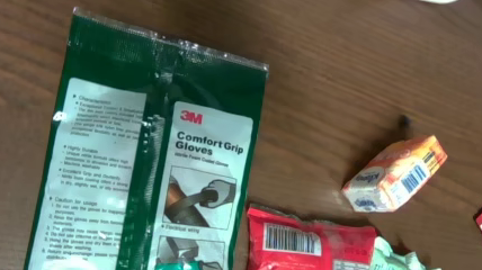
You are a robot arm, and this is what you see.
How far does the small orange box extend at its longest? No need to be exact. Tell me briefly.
Around 9 centimeters, longest side.
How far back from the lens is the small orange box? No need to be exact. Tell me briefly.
28 centimeters, roughly.
